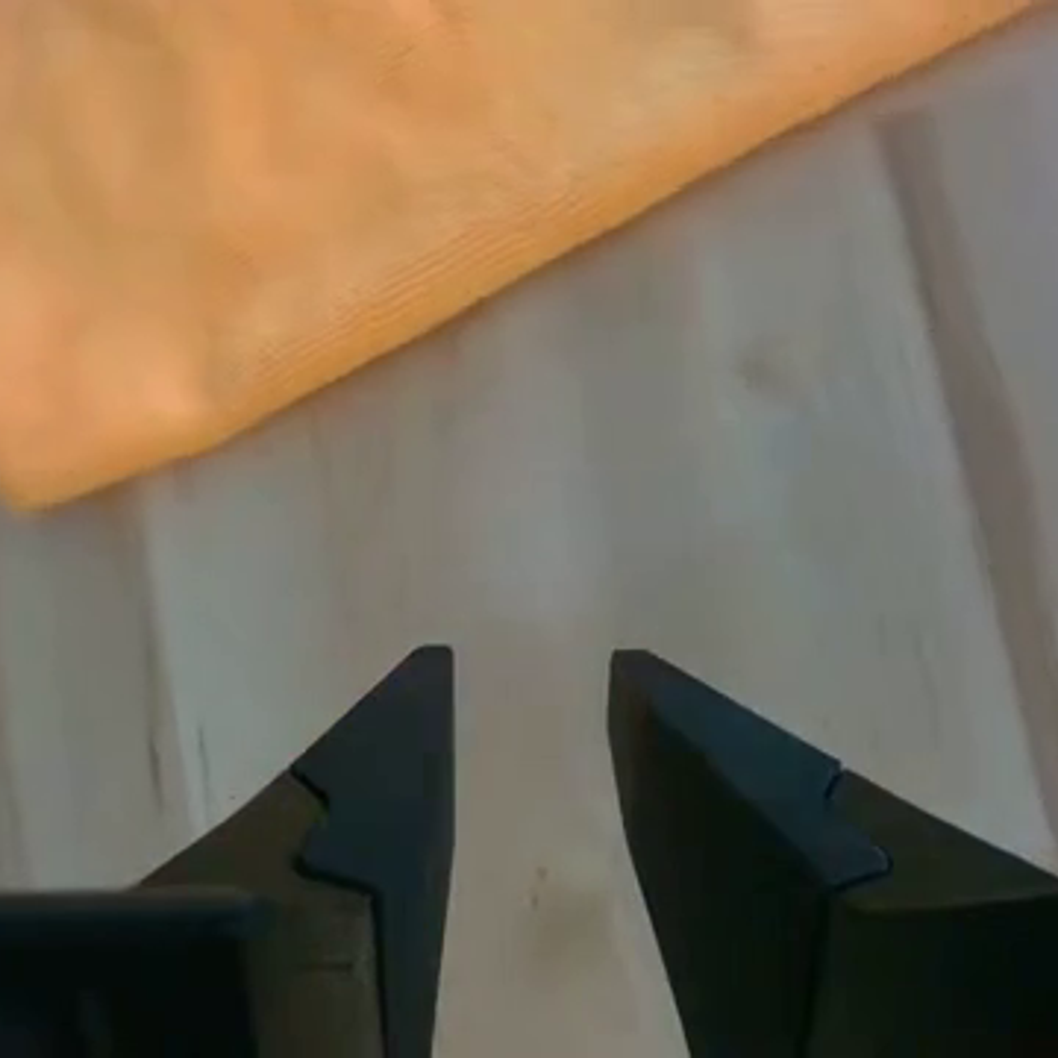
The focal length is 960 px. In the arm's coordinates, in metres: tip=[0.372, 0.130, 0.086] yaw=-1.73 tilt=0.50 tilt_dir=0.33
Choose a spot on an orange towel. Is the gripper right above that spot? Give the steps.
Orange towel: at (321, 204)
Spot straight below the gripper: (627, 650)
Offset right in the picture ≈ -0.068 m
Offset up in the picture ≈ 0.101 m
Picture right, in the arm's axes = (cos(yaw), sin(yaw)) = (cos(-1.73), sin(-1.73)) = (-0.159, -0.987)
Picture up, in the arm's axes = (-sin(yaw), cos(yaw)) = (0.987, -0.159)
Move = offset right × picture right + offset up × picture up = -0.068 × (-0.159, -0.987) + 0.101 × (0.987, -0.159) = (0.110, 0.051) m
Goal = tip + move = (0.372, 0.130) + (0.110, 0.051) = (0.482, 0.181) m
Length of the move = √(0.110² + 0.051²) = 0.121 m
Lined up (within 0.02 m)? 0.121 ≥ 0.02, so no
